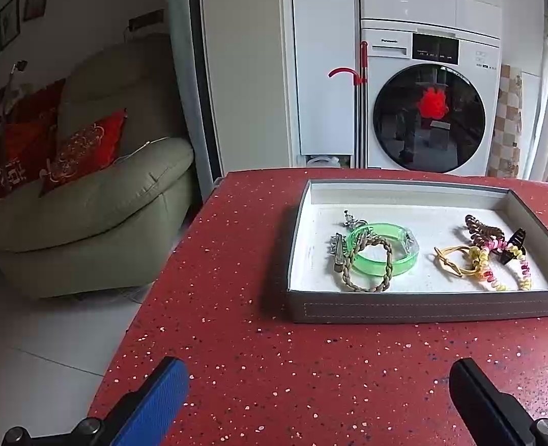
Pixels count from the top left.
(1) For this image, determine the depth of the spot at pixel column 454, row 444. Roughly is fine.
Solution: The spot at pixel column 454, row 444 sits 5 in from the camera.
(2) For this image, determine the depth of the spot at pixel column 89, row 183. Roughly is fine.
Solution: The spot at pixel column 89, row 183 sits 36 in from the camera.
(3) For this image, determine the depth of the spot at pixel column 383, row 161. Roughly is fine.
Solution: The spot at pixel column 383, row 161 sits 51 in from the camera.
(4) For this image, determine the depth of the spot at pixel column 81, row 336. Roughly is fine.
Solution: The spot at pixel column 81, row 336 sits 39 in from the camera.
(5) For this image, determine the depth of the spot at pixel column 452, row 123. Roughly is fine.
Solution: The spot at pixel column 452, row 123 sits 44 in from the camera.
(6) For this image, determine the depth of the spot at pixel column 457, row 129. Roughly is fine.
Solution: The spot at pixel column 457, row 129 sits 45 in from the camera.
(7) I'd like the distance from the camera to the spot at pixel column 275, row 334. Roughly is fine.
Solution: The range from the camera to the spot at pixel column 275, row 334 is 10 in.
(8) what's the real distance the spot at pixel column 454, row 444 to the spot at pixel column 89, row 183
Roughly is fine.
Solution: Taking depth into account, the spot at pixel column 454, row 444 and the spot at pixel column 89, row 183 are 44 in apart.
